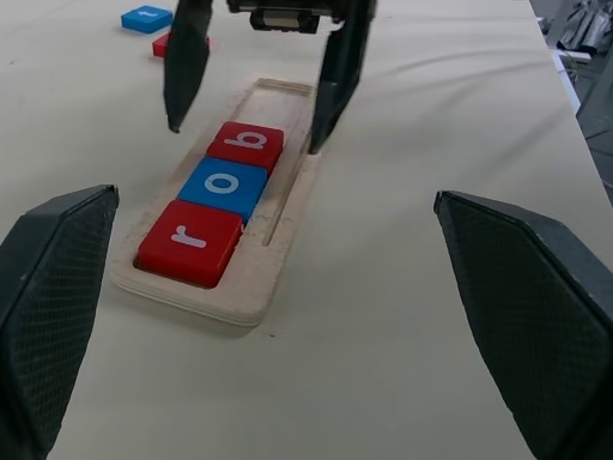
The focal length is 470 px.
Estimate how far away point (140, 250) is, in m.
0.184
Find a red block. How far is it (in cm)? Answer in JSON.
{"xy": [189, 244], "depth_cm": 18.7}
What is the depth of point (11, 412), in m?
0.062
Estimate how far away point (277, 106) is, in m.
0.294
